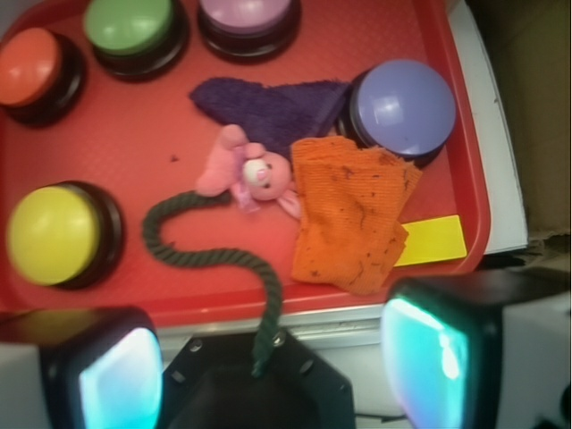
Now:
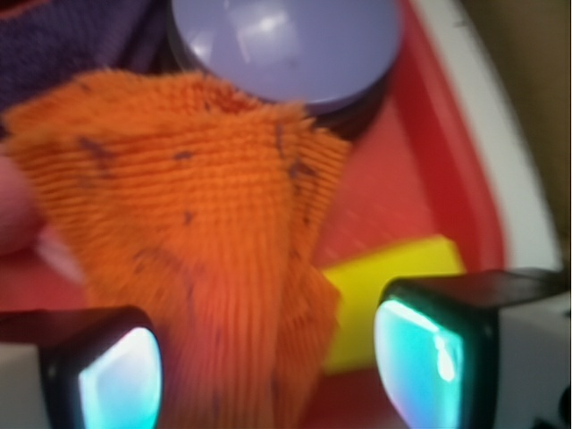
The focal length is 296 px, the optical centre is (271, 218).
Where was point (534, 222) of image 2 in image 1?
[515, 219]
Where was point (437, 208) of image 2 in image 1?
[459, 204]
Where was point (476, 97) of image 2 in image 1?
[494, 147]
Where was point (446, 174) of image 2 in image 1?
[466, 188]
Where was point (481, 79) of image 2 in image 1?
[499, 136]
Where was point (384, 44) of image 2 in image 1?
[443, 127]
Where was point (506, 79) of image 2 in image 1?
[515, 136]
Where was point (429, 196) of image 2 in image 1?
[456, 197]
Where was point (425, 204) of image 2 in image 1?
[454, 201]
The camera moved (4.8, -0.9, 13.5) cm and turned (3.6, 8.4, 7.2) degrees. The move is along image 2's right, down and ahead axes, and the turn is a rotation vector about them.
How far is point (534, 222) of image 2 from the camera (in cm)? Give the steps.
In image 1: (515, 219)
Lens distortion: too large to triangulate
Depth ≈ 12.3 cm
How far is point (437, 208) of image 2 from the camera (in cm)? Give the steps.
In image 1: (459, 204)
Lens distortion: too large to triangulate
Depth ≈ 11.5 cm
